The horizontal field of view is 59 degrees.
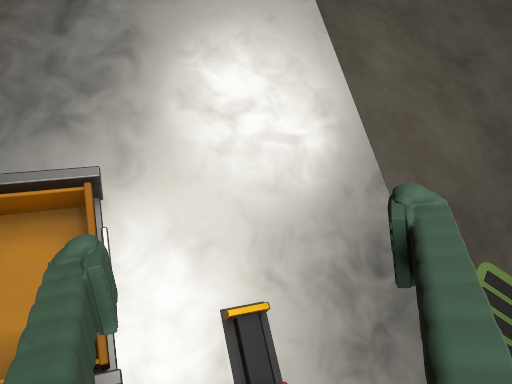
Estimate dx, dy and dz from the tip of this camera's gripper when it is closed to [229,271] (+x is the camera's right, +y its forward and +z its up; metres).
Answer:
(-0.025, 0.237, -0.055)

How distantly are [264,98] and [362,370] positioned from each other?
343mm

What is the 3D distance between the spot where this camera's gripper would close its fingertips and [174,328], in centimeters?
23.6

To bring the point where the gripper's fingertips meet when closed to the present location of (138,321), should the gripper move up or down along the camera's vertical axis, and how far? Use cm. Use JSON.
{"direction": "down", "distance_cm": 9.5}

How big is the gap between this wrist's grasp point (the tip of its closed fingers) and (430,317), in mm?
124

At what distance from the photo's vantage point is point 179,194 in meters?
0.493

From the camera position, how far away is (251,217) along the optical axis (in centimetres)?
50.3

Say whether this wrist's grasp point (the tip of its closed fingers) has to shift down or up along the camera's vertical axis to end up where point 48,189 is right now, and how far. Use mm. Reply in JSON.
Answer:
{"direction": "up", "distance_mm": 30}

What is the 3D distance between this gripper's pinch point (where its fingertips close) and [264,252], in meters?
0.259

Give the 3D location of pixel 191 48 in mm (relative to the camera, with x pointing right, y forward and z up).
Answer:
(-85, 590, 189)

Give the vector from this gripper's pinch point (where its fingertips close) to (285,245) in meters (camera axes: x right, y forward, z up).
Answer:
(0.036, 0.266, -0.032)

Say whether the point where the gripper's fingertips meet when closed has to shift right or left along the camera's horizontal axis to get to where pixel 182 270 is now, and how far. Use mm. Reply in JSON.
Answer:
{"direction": "left", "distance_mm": 72}

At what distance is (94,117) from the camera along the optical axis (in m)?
0.509

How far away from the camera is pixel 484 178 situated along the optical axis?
1.791 m

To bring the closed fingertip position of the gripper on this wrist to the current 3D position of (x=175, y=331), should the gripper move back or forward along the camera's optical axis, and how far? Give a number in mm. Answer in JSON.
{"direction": "forward", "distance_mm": 197}

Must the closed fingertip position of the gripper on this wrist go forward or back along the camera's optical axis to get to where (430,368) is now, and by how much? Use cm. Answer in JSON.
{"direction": "back", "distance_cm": 13.0}

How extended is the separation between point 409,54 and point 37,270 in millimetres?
1957

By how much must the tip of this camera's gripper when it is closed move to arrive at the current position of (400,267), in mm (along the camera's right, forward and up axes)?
(65, -39, -5)

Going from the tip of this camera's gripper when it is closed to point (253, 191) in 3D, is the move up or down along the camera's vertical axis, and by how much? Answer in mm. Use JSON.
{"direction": "up", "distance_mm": 28}

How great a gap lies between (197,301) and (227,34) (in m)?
0.368
